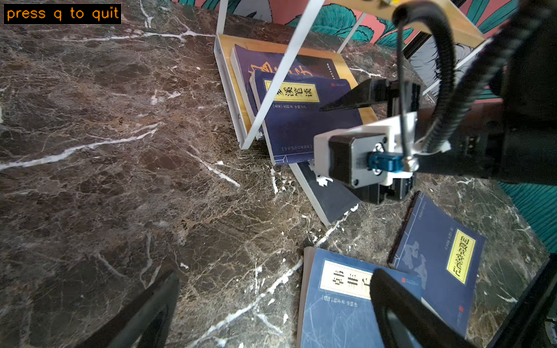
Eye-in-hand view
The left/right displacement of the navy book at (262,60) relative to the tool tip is 13 mm to the left.
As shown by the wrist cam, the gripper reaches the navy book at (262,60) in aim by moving up.
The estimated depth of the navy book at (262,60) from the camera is 318 mm.
